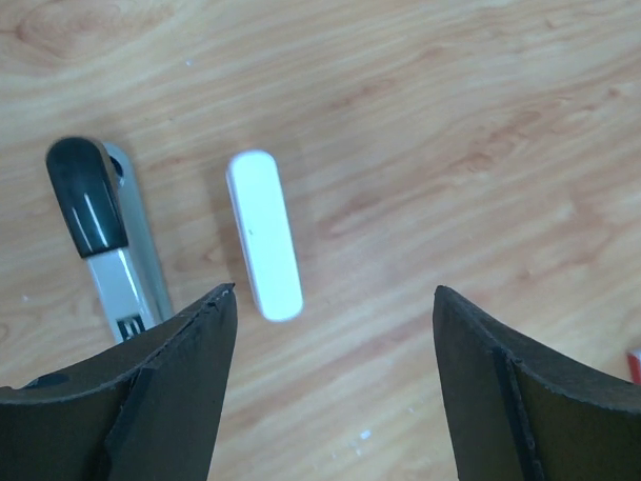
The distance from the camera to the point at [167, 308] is 299 mm.
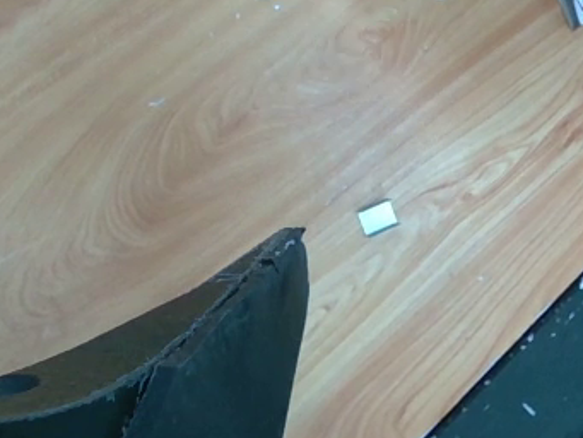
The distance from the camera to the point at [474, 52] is 362 mm.
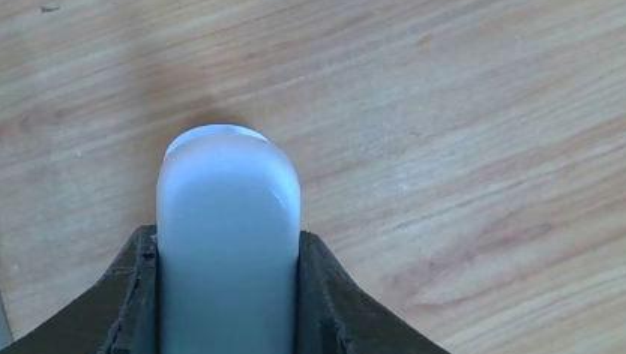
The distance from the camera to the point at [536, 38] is 183 mm.
